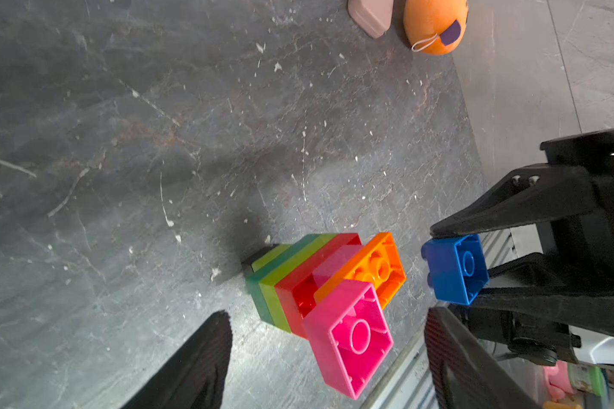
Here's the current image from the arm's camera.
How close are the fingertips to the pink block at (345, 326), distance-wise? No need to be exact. 1 inch
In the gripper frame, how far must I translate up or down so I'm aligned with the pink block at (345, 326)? down: 0.9 inches
